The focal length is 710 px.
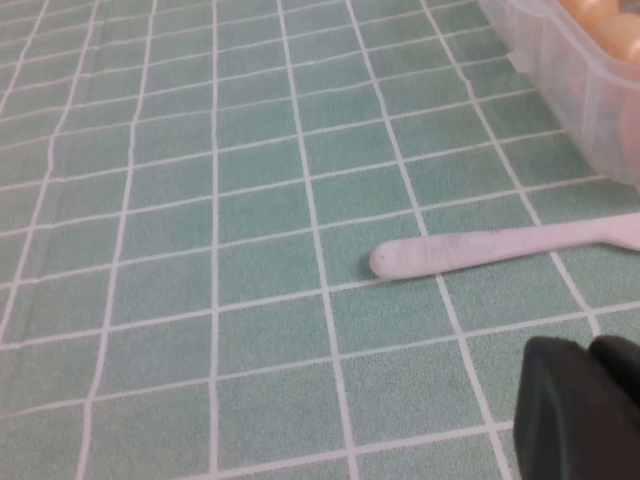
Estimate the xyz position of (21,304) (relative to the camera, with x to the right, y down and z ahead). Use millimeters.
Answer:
(-139, 30, 334)

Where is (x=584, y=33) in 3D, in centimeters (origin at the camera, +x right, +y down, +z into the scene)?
(11.4, -8.9, 31.2)

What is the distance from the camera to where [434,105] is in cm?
40.5

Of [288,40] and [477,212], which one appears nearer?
[477,212]

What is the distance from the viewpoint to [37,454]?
27.0cm

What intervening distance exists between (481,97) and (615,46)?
0.07 meters

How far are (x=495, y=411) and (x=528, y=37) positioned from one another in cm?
20.9

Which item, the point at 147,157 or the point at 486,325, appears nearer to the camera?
the point at 486,325

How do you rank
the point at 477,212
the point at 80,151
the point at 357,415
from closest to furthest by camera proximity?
the point at 357,415 → the point at 477,212 → the point at 80,151

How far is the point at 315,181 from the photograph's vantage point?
37.0 centimetres

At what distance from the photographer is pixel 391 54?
457 mm

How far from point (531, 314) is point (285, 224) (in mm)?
125

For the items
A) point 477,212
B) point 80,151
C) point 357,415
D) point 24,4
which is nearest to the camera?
point 357,415

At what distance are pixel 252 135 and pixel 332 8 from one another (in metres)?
0.16

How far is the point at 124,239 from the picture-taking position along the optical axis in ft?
1.18

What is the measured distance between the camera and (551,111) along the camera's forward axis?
1.250 ft

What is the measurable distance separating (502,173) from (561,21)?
2.88 inches

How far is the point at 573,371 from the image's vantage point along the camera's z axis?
0.10 m

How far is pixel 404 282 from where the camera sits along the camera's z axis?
30.5 centimetres

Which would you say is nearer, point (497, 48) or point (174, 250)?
point (174, 250)

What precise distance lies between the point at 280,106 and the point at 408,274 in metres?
0.17

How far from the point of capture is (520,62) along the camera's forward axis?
39.9 centimetres

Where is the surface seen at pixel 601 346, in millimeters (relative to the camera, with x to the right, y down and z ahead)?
(43, 16, 110)
